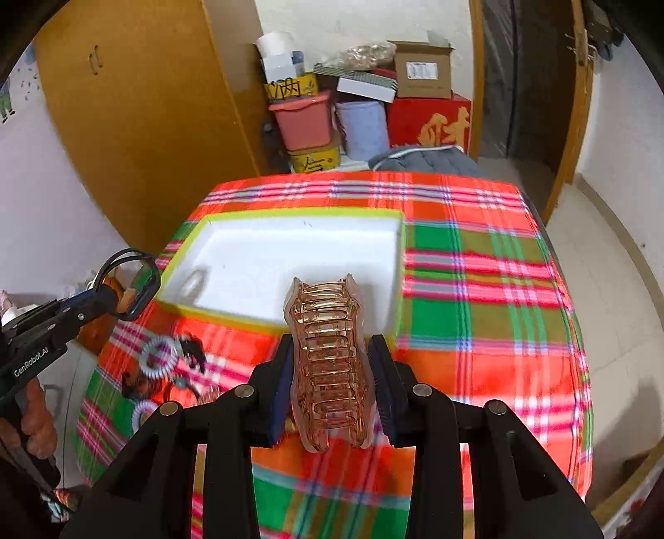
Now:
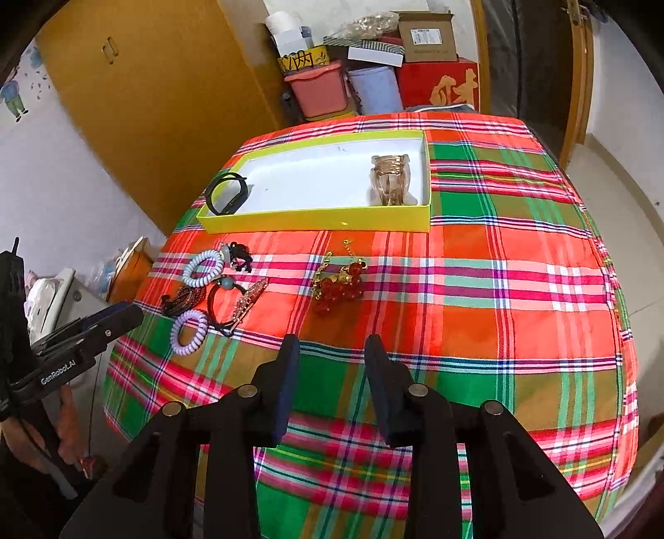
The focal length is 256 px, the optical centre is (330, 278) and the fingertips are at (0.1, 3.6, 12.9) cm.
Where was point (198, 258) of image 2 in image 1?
[154, 340]
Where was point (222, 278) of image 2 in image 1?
[176, 376]
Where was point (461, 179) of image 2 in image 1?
[440, 280]
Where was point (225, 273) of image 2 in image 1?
[180, 368]
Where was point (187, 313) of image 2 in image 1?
[145, 403]
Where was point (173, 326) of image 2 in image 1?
[133, 411]
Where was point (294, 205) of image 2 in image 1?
[251, 297]
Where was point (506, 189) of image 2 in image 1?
[489, 295]
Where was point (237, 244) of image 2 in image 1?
[191, 338]
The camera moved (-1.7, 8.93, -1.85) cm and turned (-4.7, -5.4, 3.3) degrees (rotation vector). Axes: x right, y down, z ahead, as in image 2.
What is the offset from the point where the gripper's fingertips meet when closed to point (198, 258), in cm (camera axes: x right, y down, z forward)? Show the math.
Match in image 1: (154, 340)
Lens distortion: too large to triangulate
Depth by eye ≈ 28.1 cm
Right of the camera ≈ -16.1 cm
Down from the camera ≈ -2.5 cm
Offset = (right, down, depth) - fingertips = (-16.1, -2.5, 28.1) - (0.1, 3.6, 12.9) = (-16.2, -6.1, 15.2) cm
Would the fingertips close on that exact spot? no
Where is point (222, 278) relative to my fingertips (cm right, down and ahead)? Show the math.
Match in image 1: (176, 376)
Lens distortion: too large to triangulate
Depth by eye ≈ 24.4 cm
Right of the camera ≈ -11.0 cm
Down from the camera ≈ 0.0 cm
Offset = (right, down, depth) - fingertips = (-11.0, 0.0, 24.4) - (0.1, 3.6, 12.9) = (-11.1, -3.6, 11.5) cm
Would the fingertips close on that exact spot? no
